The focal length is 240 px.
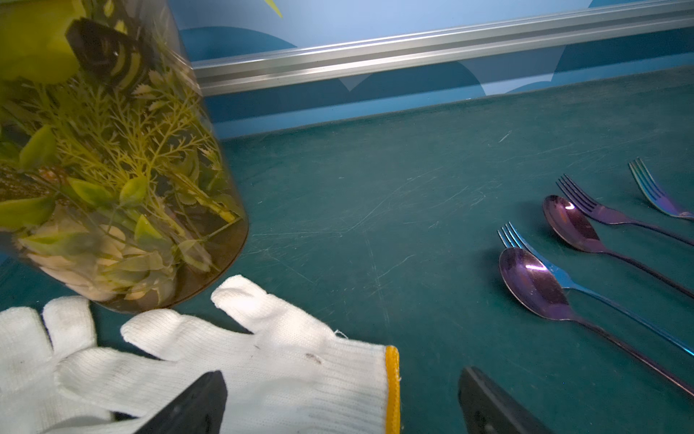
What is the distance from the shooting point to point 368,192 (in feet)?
0.85

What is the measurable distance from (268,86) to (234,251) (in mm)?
210

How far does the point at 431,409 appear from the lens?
0.473 ft

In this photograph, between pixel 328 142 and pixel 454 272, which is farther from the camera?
pixel 328 142

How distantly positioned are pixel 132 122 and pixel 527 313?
27.8cm

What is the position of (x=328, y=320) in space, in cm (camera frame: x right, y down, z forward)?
(-1.1, 6.5, 17.9)

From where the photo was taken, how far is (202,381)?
0.275 ft

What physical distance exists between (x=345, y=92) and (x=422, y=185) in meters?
0.20

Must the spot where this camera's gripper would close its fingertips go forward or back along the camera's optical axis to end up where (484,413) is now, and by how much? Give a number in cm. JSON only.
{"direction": "back", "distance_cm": 2.2}

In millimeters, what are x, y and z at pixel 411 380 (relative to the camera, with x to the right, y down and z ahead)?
(43, 92, 154)

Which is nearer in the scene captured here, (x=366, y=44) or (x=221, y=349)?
(x=221, y=349)

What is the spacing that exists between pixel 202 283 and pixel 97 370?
0.246ft

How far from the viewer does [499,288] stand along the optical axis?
0.19 meters

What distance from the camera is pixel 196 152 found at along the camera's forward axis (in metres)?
0.17

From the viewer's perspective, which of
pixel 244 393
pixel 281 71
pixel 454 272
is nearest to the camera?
pixel 244 393

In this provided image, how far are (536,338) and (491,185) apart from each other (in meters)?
0.15

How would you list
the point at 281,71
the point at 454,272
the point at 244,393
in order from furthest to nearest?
the point at 281,71 → the point at 454,272 → the point at 244,393

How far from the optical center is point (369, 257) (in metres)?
0.21

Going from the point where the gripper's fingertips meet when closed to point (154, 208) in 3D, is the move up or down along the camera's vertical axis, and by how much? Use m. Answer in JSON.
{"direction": "up", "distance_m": 0.061}

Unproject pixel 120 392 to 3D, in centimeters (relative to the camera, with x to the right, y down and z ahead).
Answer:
(-13.7, 9.5, 14.9)

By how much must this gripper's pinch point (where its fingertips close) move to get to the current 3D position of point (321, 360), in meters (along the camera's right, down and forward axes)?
(-0.014, 0.027, 0.056)

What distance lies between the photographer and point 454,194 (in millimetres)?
250

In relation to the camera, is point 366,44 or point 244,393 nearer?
point 244,393

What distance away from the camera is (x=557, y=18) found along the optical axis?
1.083 feet

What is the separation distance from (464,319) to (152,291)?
0.23 meters

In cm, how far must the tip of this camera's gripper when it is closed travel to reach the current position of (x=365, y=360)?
6.2

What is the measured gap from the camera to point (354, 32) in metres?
0.33
